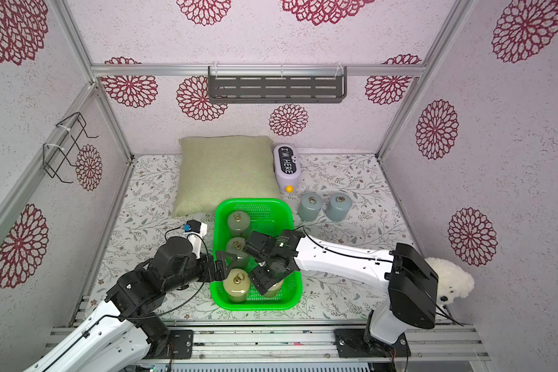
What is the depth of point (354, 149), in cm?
127.8
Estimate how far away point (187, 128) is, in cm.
116.9
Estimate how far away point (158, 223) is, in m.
1.017
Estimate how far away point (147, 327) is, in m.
0.657
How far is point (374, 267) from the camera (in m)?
0.469
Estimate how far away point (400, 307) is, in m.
0.463
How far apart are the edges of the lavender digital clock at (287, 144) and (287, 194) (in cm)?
22.0
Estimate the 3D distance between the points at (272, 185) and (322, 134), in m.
0.396
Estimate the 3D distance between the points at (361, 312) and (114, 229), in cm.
89.3
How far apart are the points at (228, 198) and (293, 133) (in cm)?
47.0
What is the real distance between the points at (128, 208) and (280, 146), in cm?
67.0
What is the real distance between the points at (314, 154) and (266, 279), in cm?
72.5
